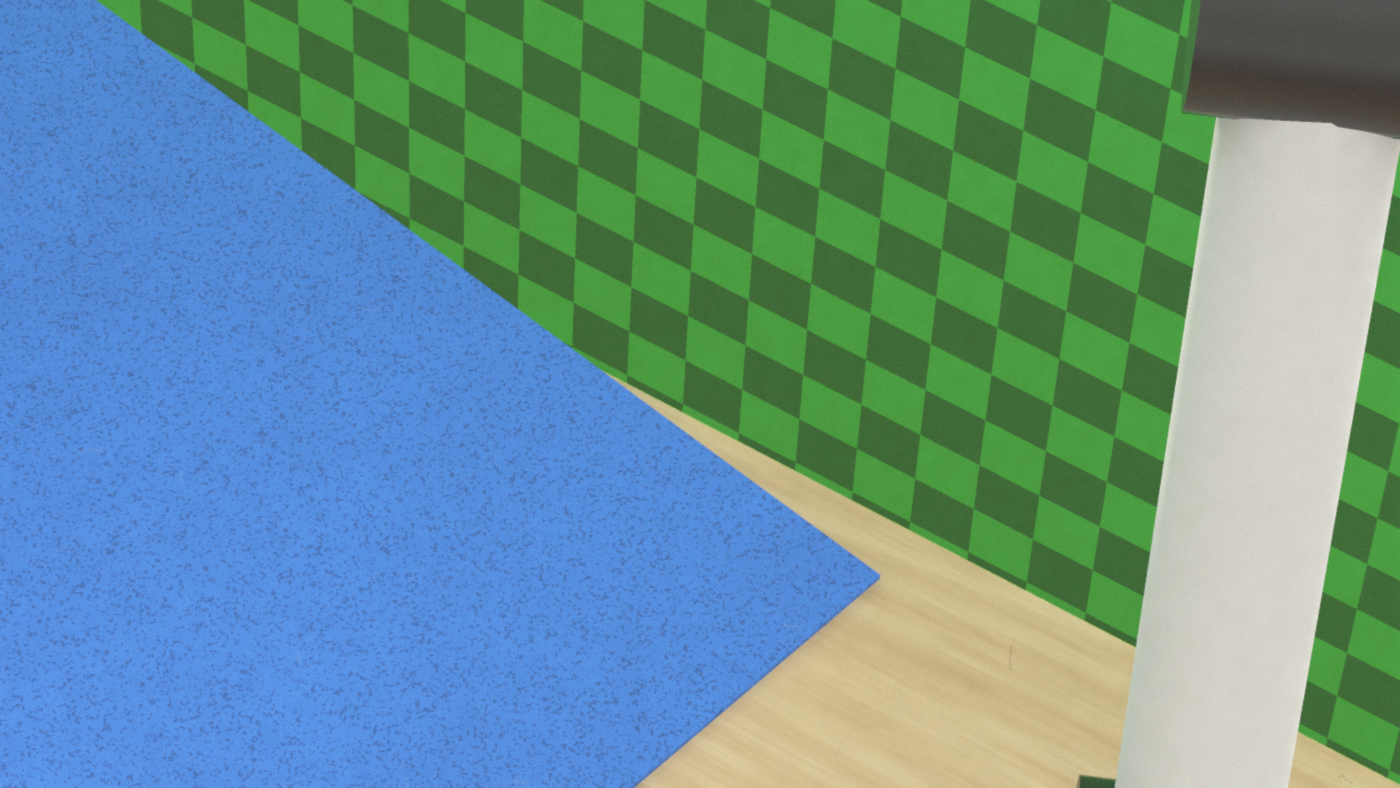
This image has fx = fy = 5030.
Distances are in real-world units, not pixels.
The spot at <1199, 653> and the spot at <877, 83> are 79 centimetres apart.
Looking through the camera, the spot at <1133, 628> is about 251 centimetres away.
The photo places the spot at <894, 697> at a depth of 188 centimetres.
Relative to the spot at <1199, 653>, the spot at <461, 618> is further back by 30 centimetres.
